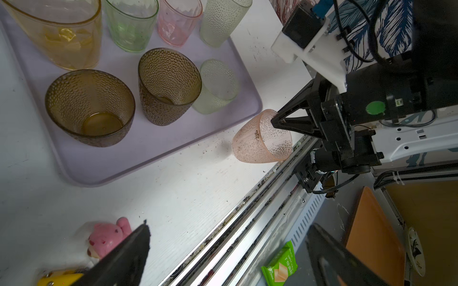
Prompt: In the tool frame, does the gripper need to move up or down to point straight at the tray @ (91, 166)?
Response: Down

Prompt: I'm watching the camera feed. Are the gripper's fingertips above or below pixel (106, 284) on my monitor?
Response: Above

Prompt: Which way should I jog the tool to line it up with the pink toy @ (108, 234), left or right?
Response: Left

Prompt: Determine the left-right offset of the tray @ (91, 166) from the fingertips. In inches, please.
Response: 7.1 in to the left

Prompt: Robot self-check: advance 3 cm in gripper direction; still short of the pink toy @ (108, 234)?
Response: Yes

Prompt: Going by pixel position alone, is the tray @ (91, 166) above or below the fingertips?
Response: Above

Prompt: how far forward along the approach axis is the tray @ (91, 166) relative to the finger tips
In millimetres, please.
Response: 117 mm

